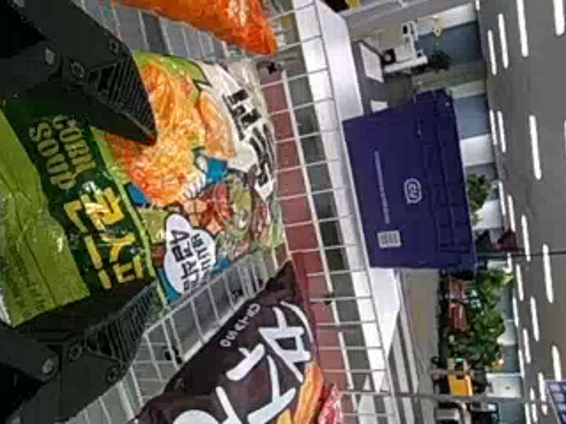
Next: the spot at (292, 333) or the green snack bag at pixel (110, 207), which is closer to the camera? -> green snack bag at pixel (110, 207)
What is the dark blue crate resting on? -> The dark blue crate is resting on a white counter or table.
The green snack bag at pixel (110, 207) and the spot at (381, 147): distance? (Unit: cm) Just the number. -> 104.2
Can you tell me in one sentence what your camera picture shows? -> It shows my black gripper fingers at a green snack bag, with other snack bags on a white wire rack and a blue crate beyond them.
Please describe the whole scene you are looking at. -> The view is turned sideways, with black gripper fingers around a green snack bag and brown and orange bags nearby on a white wire rack. Beyond the rack, a dark blue plastic crate sits on a white surface. Farther back is a large indoor space with green plants and a grey ceiling with rows of strip lights.
